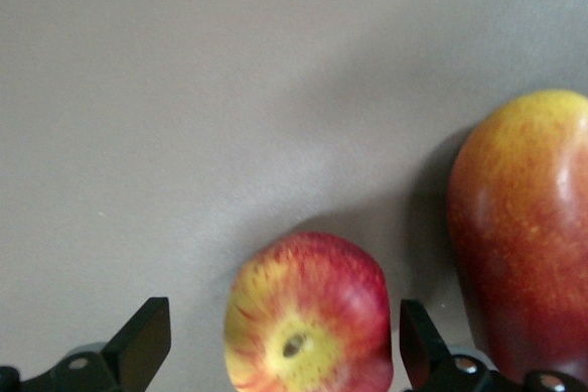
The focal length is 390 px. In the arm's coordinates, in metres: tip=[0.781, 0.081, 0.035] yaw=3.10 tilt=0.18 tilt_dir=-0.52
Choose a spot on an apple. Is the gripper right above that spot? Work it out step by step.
Apple: pixel (307, 334)
Spot straight below the gripper: (284, 320)
Offset right in the image ≈ 0.014 m
Offset up in the image ≈ 0.005 m, ignoring height (the point only appears below the landing spot because of the viewpoint)
Image right, in the arm's axes = (cos(yaw), sin(yaw)) = (cos(3.10), sin(3.10)) = (-0.999, 0.042)
Image up, in the arm's axes = (-sin(yaw), cos(yaw)) = (-0.042, -0.999)
Move = offset right × image right + offset up × image up = 0.014 × (-0.999, 0.042) + 0.005 × (-0.042, -0.999) = (-0.014, -0.004) m
Target = tip + move = (0.781, 0.081) + (-0.014, -0.004) = (0.767, 0.077) m
Length of the move = √((-0.014)² + (-0.004)²) = 0.015 m
Lined up (within 0.02 m)? 0.015 < 0.02, so yes
